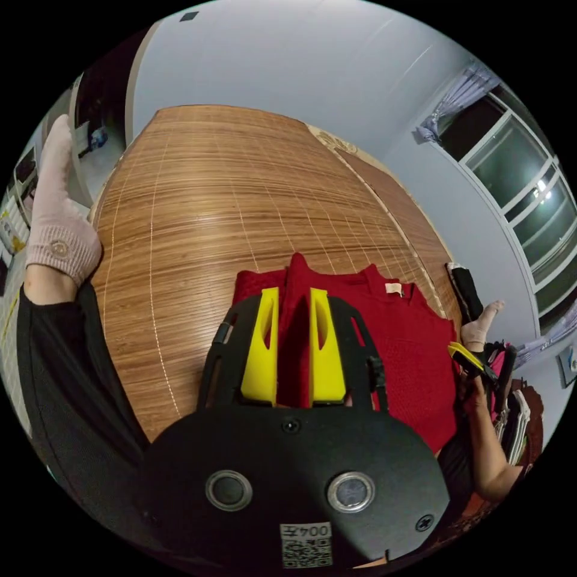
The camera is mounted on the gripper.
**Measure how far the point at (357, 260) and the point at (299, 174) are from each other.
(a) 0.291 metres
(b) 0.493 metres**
(a)

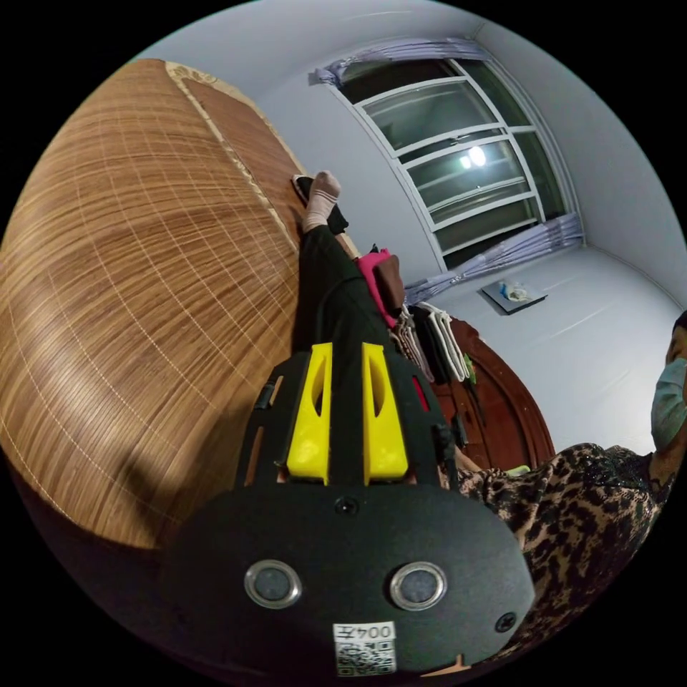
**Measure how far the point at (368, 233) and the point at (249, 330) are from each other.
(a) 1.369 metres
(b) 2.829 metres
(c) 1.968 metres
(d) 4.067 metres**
(c)

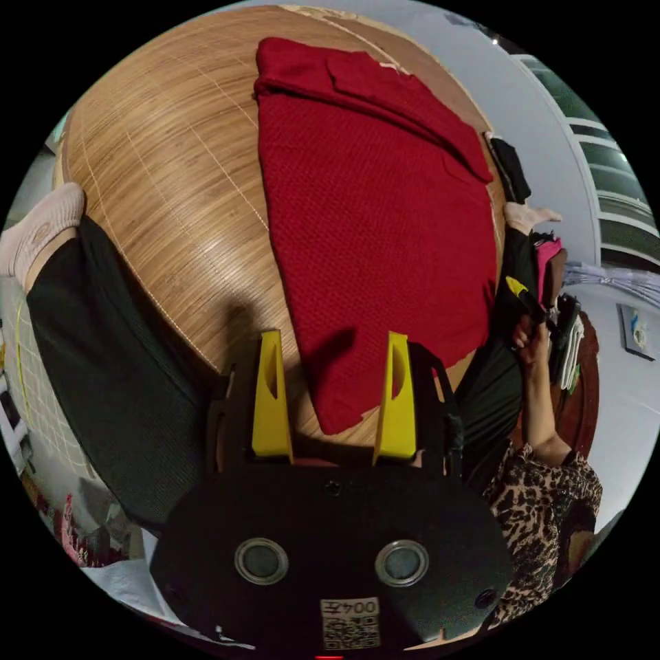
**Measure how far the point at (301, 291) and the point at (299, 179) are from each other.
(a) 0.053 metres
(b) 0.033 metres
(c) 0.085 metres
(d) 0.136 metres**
(d)

